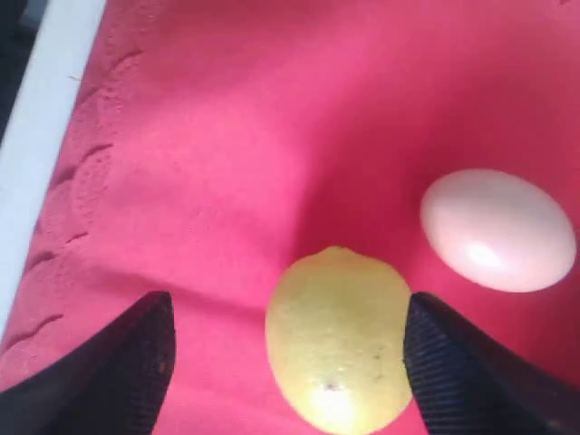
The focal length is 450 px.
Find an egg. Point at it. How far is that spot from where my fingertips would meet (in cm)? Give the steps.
Where the fingertips would meet: pixel (293, 324), depth: about 12.0 cm
Egg: pixel (498, 230), depth: about 15.8 cm
Ahead = object depth - fingertip depth = 15.8 - 12.0 = 3.8 cm
Right of the fingertips: about 7.2 cm
Down from the fingertips: about -2.3 cm
Straight-line distance = sqrt(ahead^2 + right^2 + down^2) = sqrt(3.8^2 + 7.2^2 + (-2.3)^2) = 8.5 cm
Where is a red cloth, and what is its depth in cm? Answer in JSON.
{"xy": [250, 135], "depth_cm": 18.5}
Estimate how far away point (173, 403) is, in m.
0.198
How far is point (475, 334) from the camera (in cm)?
9.3
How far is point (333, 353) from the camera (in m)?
0.144
